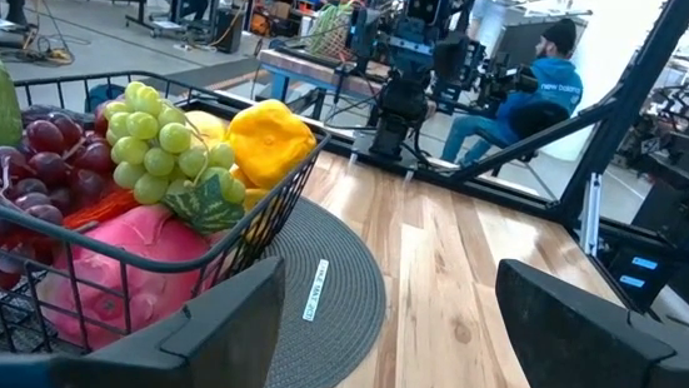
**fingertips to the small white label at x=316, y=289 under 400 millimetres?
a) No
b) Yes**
b) Yes

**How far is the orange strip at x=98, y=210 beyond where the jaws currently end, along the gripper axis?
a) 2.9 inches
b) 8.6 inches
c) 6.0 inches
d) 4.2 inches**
c) 6.0 inches

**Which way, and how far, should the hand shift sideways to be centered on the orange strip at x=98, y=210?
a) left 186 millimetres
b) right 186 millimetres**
a) left 186 millimetres

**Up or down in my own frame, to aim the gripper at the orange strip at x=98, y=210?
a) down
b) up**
a) down

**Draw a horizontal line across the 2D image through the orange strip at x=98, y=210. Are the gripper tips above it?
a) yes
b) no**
b) no

